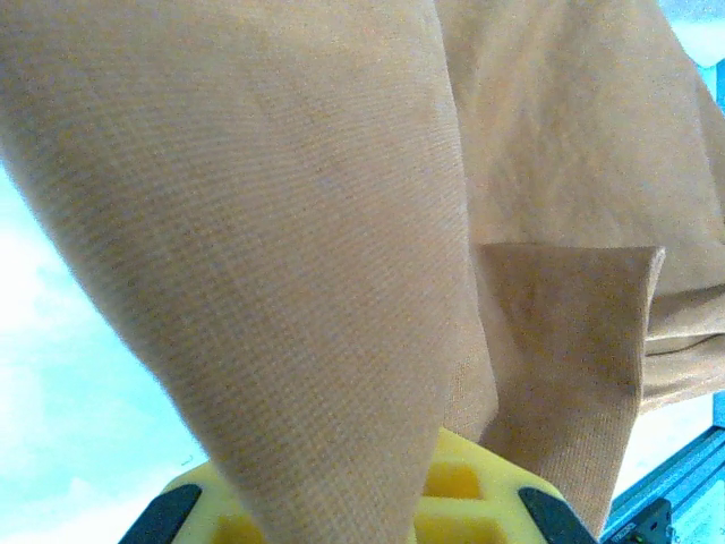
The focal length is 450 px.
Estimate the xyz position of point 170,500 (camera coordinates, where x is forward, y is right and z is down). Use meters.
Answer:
(0.060, -0.025, 0.031)

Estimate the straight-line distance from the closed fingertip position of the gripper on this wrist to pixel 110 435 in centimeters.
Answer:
14.6

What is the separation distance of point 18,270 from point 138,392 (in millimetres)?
68

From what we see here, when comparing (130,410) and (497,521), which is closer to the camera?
(497,521)

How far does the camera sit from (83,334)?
18.2 centimetres

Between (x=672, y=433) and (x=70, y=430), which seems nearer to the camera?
(x=70, y=430)

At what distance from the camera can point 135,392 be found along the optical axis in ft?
0.64

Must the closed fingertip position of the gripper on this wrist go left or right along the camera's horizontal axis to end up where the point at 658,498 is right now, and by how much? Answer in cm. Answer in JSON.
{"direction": "right", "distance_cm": 34.7}

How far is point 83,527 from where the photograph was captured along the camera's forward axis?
18.4cm

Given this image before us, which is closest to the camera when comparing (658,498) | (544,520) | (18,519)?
(544,520)

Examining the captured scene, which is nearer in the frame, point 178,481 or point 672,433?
point 178,481

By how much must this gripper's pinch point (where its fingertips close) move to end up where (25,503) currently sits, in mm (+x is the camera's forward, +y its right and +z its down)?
(80, -130, 55)

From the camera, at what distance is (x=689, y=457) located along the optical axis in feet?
1.83

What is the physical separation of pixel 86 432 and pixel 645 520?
0.55 metres

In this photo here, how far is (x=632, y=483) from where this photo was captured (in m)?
0.47

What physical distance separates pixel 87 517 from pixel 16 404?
0.188 ft

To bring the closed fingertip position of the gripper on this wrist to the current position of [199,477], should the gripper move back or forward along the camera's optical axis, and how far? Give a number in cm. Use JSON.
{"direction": "back", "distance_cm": 2.8}

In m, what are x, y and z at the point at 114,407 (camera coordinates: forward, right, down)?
(0.190, -0.103, 0.057)

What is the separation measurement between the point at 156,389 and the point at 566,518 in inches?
7.26

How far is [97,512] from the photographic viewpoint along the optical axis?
188mm

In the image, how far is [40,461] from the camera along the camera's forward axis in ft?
0.58

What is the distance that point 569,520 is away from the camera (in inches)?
2.20

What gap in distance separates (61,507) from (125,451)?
2.9 centimetres

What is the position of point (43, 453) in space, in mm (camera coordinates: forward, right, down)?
(176, -124, 71)

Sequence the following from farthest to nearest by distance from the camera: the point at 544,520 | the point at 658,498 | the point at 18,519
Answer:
the point at 658,498 > the point at 18,519 > the point at 544,520

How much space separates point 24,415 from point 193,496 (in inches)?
6.16

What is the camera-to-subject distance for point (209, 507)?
0.192 feet
